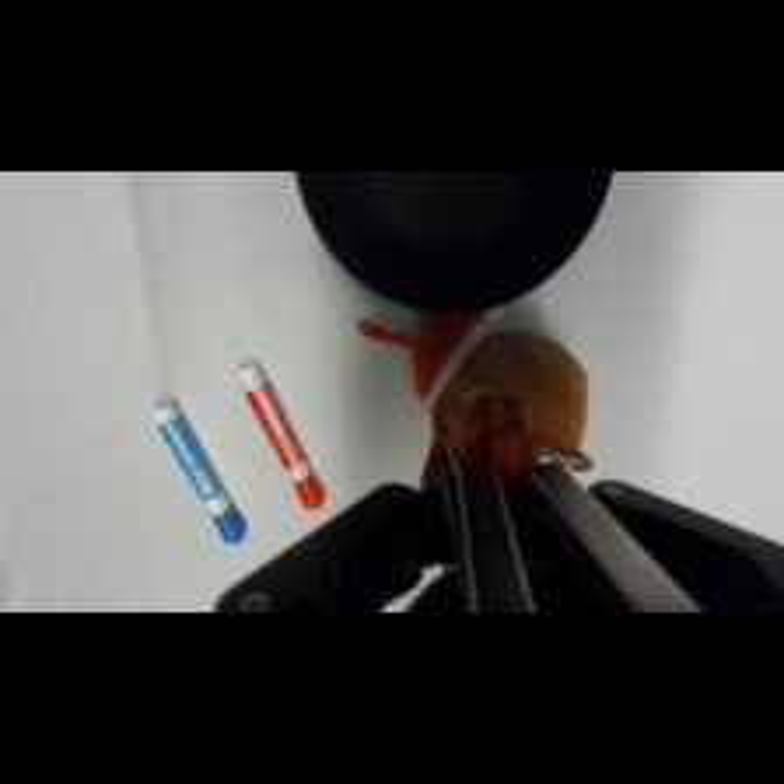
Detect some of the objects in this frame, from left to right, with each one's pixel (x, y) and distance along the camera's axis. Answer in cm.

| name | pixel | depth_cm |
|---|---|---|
| blue marker | [173, 425] | 31.8 |
| red marker | [257, 386] | 31.0 |
| black bowl | [442, 243] | 29.7 |

